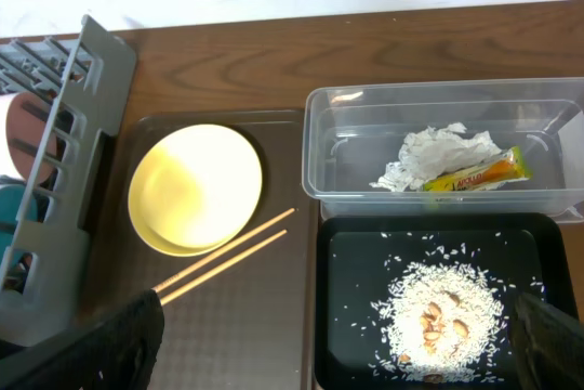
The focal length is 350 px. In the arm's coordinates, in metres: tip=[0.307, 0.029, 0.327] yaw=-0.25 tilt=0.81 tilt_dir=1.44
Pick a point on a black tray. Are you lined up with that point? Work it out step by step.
Black tray: pixel (522, 254)
Where the gripper would land, going straight down: (367, 329)
Error right in the picture ~ 0.184 m
Error up in the picture ~ 0.084 m
Picture right, in the arm's axes = (cos(yaw), sin(yaw)) = (cos(-0.25), sin(-0.25)) = (0.969, -0.247)
Picture up, in the arm's axes = (-sin(yaw), cos(yaw)) = (0.247, 0.969)
Move = error right * picture right + error up * picture up = 0.184 * (0.969, -0.247) + 0.084 * (0.247, 0.969) = (0.199, 0.036) m
Goal = tip + move = (0.307, 0.029) + (0.199, 0.036) = (0.506, 0.065) m
Distance to move = sqrt(0.199**2 + 0.036**2) = 0.202 m
Lined up (within 0.02 m)? 0.202 >= 0.02, so no
